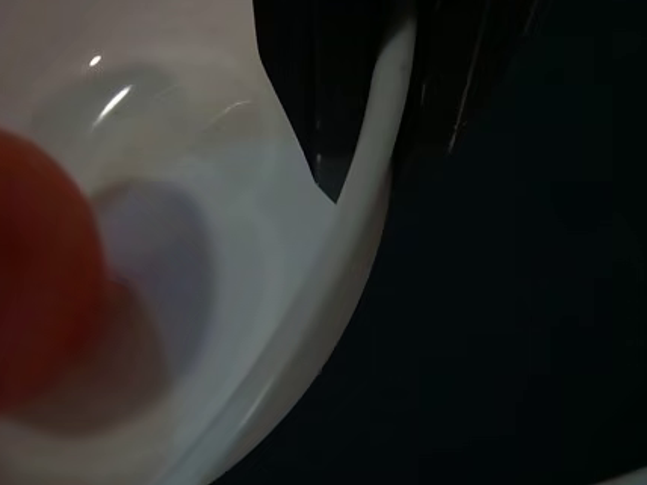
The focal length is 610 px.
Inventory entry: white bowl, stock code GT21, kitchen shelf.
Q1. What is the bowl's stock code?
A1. GT21

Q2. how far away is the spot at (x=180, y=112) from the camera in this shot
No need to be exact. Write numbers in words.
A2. fourteen centimetres

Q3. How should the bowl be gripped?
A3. Gently, by its rim.

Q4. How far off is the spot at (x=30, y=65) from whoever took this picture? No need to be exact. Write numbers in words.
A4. fifteen centimetres

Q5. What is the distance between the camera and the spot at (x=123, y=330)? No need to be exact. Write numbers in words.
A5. thirteen centimetres

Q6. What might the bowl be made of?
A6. It looks like glazed ceramic or smooth plastic.

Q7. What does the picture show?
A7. A dim, slightly blurry close-up shows a rounded object in a pale, glossy dish, with a black gripper finger at the rim and a dark surface beyond.

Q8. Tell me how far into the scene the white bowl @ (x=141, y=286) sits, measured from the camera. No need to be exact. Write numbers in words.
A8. thirteen centimetres

